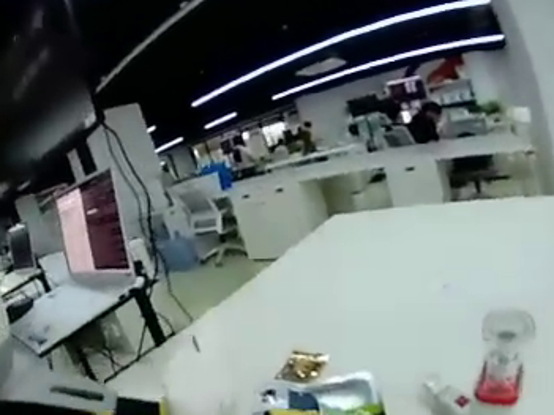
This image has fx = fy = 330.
Query: Estimate depth: the spot at pixel <360, 407>. Roughly is fine.
Result: 32 centimeters
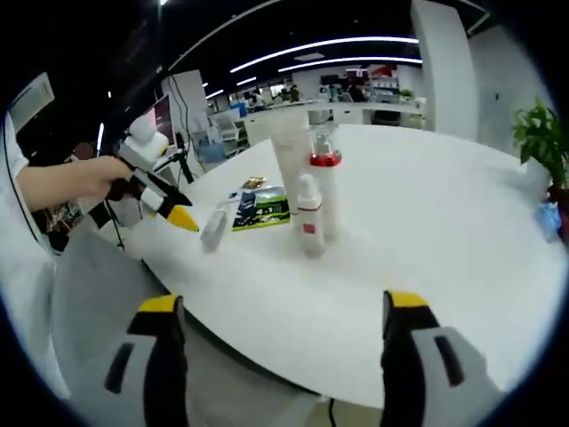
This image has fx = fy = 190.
Query: Estimate depth: the spot at pixel <185, 190>. Roughly is fine.
Result: 61 centimeters
